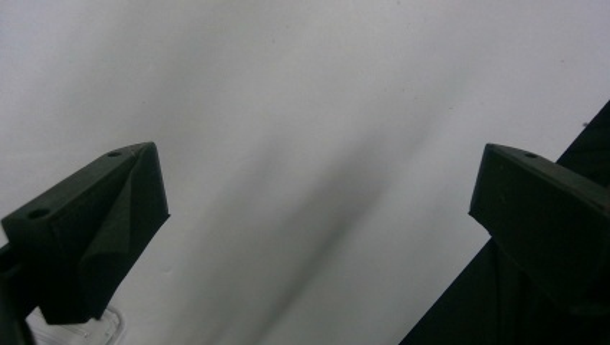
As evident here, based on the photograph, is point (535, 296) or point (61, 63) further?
point (535, 296)

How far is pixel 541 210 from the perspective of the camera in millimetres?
69

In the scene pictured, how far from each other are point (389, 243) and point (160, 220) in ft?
0.332

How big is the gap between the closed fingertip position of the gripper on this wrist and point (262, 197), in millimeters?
41

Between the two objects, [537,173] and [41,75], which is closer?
[537,173]

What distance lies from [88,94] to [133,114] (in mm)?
19

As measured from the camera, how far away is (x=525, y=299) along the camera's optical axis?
157 millimetres

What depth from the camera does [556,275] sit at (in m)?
0.066

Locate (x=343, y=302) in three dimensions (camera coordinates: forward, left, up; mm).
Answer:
(150, -18, -63)

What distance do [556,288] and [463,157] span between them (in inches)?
3.23

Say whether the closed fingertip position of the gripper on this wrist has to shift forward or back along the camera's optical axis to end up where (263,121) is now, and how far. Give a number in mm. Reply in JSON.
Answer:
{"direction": "forward", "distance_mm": 24}

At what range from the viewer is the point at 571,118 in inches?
5.49

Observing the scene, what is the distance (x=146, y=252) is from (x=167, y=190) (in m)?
0.031

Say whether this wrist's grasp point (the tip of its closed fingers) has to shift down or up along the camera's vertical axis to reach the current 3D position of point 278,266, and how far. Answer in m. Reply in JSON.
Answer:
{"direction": "down", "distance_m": 0.048}

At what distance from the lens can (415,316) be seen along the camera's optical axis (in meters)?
0.154

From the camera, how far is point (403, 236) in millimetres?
145

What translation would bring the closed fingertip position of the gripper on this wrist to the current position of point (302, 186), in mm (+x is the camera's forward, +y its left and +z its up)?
(30, 6, -11)

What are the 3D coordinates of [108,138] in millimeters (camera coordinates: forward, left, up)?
(128, 81, 14)

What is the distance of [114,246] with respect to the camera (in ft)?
0.220

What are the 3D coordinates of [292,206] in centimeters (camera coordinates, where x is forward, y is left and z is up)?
(13.9, 0.6, -1.5)

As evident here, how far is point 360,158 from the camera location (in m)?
0.137

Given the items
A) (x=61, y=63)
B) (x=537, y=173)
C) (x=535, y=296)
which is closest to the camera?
(x=537, y=173)

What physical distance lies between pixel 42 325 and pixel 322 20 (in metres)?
0.172

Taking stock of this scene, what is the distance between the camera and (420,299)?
15.2cm

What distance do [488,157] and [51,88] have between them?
159mm

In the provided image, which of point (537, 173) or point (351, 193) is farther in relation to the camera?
point (351, 193)

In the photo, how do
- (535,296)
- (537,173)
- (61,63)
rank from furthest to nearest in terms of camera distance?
1. (535,296)
2. (61,63)
3. (537,173)
